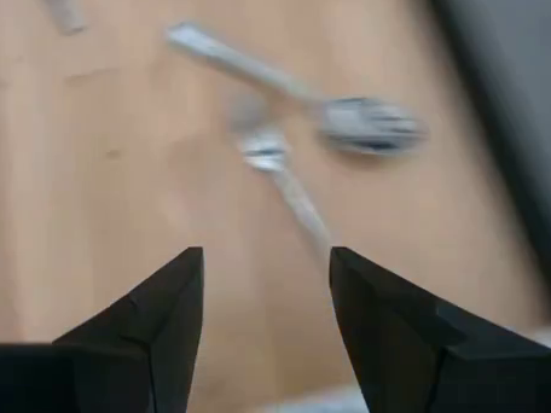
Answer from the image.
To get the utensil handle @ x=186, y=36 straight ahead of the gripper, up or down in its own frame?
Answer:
up
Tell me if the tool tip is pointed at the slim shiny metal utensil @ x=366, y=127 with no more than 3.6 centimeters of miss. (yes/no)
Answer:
no
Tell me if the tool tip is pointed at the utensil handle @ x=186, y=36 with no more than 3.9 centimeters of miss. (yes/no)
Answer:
no
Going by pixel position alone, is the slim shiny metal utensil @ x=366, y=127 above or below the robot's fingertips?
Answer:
above
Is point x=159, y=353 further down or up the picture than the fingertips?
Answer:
down
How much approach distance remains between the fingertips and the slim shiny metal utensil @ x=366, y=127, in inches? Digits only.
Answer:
5.7
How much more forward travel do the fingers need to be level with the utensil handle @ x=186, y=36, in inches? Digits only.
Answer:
8.2
